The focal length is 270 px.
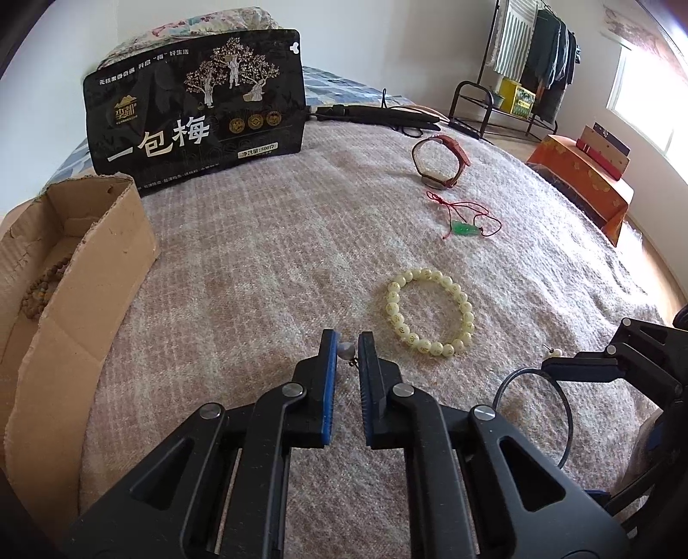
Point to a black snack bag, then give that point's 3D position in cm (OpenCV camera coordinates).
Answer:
(194, 108), at (-14.9, -16.1, 19.4)

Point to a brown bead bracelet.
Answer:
(41, 293)

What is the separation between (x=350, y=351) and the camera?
0.129 metres

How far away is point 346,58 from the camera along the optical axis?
1.248 meters

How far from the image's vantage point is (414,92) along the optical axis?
162.0 centimetres

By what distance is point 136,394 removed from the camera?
98 millimetres

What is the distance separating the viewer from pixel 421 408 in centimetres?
7.1

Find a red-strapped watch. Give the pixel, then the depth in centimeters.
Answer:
[456, 153], 23.0 centimeters

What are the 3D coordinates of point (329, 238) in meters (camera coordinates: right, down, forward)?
(-0.011, -0.023, 0.191)

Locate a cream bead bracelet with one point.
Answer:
[394,301]

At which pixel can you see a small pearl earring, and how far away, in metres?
(346, 351), 0.129 metres

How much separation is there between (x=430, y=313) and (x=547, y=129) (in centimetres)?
310.1

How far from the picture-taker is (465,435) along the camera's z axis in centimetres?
6.3

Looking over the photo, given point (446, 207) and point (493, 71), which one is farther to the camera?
point (493, 71)

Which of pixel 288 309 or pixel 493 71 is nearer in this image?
pixel 288 309

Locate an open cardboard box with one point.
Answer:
(108, 241)

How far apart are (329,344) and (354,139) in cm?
30.4

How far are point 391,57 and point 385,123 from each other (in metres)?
1.548

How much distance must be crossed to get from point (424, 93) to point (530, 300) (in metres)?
2.090

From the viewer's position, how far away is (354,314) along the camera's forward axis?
150 mm

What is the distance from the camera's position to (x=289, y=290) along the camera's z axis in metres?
0.157

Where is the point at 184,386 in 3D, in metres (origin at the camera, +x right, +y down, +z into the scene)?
(-0.083, 0.060, 0.109)

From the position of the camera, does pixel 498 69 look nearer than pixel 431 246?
No
